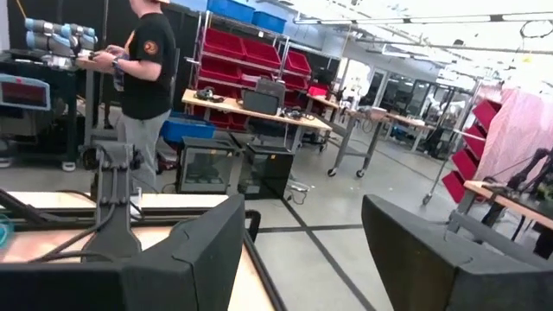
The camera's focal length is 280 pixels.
Out of the point at column 237, row 134 and the point at column 377, row 179, which is closer in? Answer in a sentence. Answer: Looking at the point at column 237, row 134 and the point at column 377, row 179, what sits nearer the lens is the point at column 237, row 134.
Out of the person at column 143, row 78 and the point at column 478, row 142, which is closer in? Answer in a sentence. Answer: Looking at the person at column 143, row 78 and the point at column 478, row 142, what sits nearer the lens is the person at column 143, row 78.
Out of the point at column 379, row 260 and the point at column 136, row 206, which is closer in? Answer in a sentence. Answer: Looking at the point at column 379, row 260 and the point at column 136, row 206, what sits nearer the lens is the point at column 379, row 260.
Quick one: depth of the point at column 247, row 51? Use meters. Answer in a sentence. Answer: The point at column 247, row 51 sits 3.72 m from the camera.
What depth does the camera see the point at column 236, row 125 at? Use meters. Answer in a sentence. Answer: The image puts the point at column 236, row 125 at a depth of 3.71 m.
Measure how far the person at column 143, row 78 and the point at column 377, row 179 are from each other. Use meters. Answer in a sentence. Answer: The person at column 143, row 78 and the point at column 377, row 179 sit about 3.85 m from each other.
